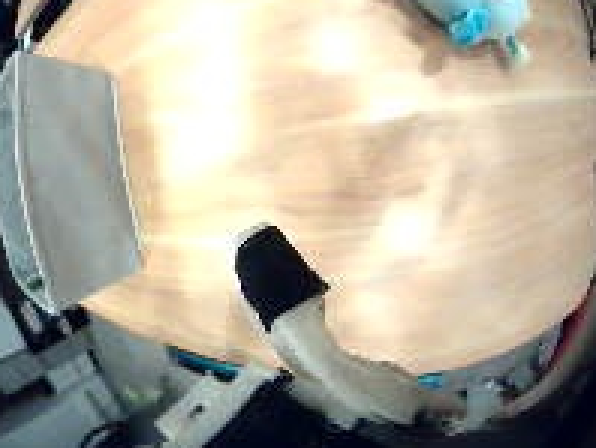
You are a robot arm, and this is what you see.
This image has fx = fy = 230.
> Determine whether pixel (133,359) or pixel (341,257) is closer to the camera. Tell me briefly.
The closer one is pixel (341,257).
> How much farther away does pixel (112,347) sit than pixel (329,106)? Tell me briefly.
The gap is 64.6 inches.
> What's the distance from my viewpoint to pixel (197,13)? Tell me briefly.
6.9 inches from the camera.
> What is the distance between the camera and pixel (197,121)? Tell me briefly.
Pixel (197,121) sits about 8.7 inches away.
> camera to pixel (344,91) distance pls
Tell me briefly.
7.6 inches or so.
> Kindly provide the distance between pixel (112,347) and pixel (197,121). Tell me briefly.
I'd say 113.8 inches.
